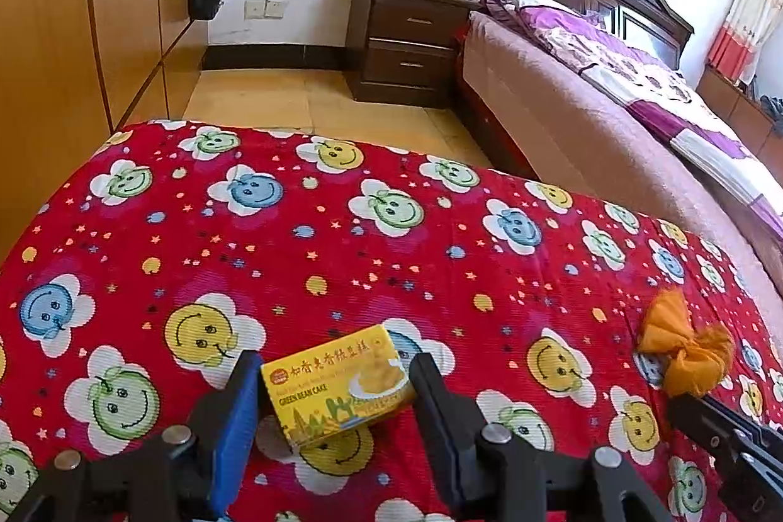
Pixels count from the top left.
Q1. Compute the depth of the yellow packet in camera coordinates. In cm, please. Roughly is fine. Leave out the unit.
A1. 11

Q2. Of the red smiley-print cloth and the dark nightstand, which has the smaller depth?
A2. red smiley-print cloth

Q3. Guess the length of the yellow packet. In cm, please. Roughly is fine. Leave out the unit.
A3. 4

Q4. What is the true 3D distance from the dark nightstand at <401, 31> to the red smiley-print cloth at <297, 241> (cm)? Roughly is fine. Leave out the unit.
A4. 142

